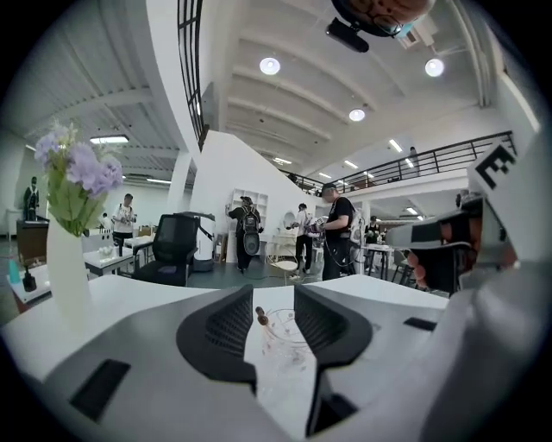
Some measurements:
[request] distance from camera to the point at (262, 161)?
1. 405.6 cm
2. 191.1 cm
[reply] 1
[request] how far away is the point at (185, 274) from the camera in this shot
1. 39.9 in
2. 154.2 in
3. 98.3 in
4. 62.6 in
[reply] 1
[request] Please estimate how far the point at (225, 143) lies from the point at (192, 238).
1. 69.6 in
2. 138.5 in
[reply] 2
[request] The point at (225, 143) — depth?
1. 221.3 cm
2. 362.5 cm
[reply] 2
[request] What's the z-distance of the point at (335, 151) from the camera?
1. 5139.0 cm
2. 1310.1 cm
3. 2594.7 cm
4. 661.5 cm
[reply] 4
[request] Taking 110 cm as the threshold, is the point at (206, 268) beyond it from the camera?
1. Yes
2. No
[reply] 1
